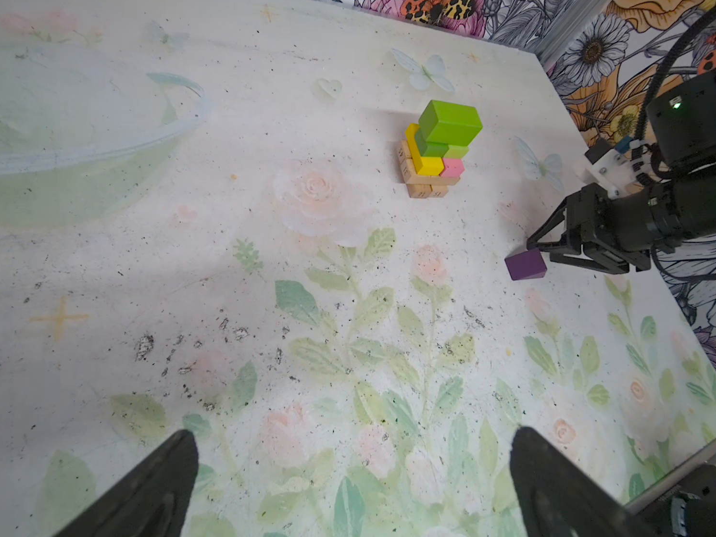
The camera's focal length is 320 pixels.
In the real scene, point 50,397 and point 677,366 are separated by 71.1 cm, point to point.
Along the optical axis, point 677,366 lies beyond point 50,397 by 25.0 cm.
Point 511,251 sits 43.4 cm from the camera.
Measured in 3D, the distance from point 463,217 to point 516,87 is 35.7 cm.
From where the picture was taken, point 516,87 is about 61.2 cm away.
